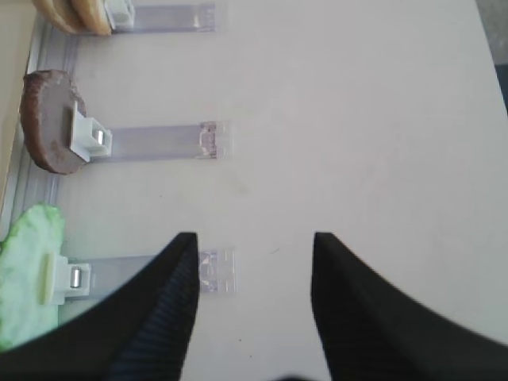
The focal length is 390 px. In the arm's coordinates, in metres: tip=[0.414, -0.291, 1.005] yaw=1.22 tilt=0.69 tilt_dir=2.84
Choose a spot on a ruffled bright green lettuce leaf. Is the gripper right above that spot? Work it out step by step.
Ruffled bright green lettuce leaf: pixel (28, 271)
Where the gripper would land: (263, 287)
Offset right in the image ≈ -0.161 m
Offset up in the image ≈ 0.008 m
Image right, in the arm's axes = (cos(yaw), sin(yaw)) = (cos(1.22), sin(1.22)) = (0.344, 0.939)
Image up, in the arm's axes = (-sin(yaw), cos(yaw)) = (-0.939, 0.344)
Move = offset right × image right + offset up × image up = -0.161 × (0.344, 0.939) + 0.008 × (-0.939, 0.344) = (-0.063, -0.148) m
Goal = tip + move = (0.414, -0.291) + (-0.063, -0.148) = (0.351, -0.439) m
Length of the move = √((-0.063)² + (-0.148)²) = 0.161 m
Lined up (within 0.02 m)? 0.161 ≥ 0.02, so no
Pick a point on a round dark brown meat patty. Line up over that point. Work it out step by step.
Round dark brown meat patty: pixel (48, 119)
Where the gripper would land: (263, 287)
Offset right in the image ≈ -0.165 m
Offset up in the image ≈ 0.122 m
Image right, in the arm's axes = (cos(yaw), sin(yaw)) = (cos(1.22), sin(1.22)) = (0.344, 0.939)
Image up, in the arm's axes = (-sin(yaw), cos(yaw)) = (-0.939, 0.344)
Move = offset right × image right + offset up × image up = -0.165 × (0.344, 0.939) + 0.122 × (-0.939, 0.344) = (-0.171, -0.113) m
Goal = tip + move = (0.414, -0.291) + (-0.171, -0.113) = (0.243, -0.404) m
Length of the move = √((-0.171)² + (-0.113)²) = 0.205 m
Already lined up (within 0.02 m)? 0.205 ≥ 0.02, so no
